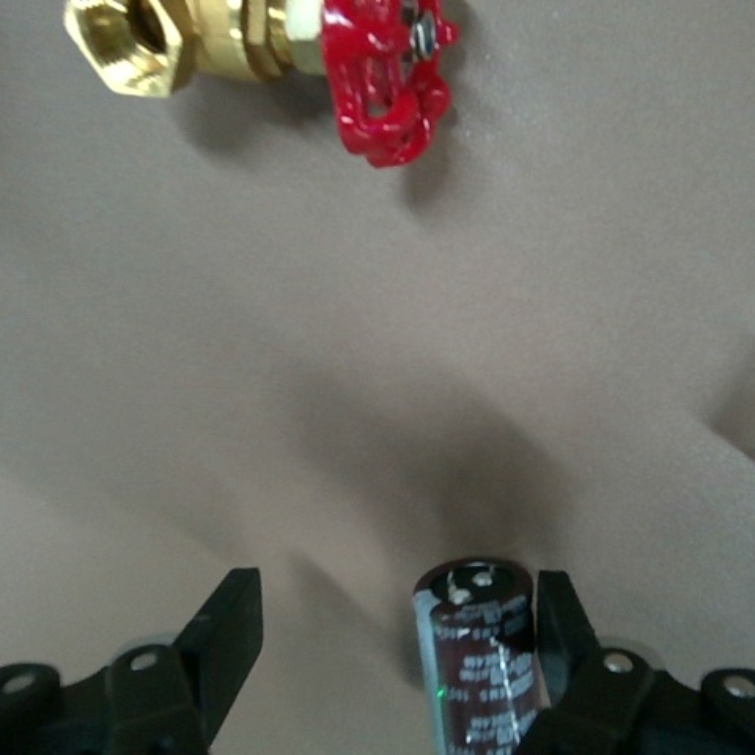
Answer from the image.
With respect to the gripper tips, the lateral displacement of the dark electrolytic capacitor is 2 centimeters right.
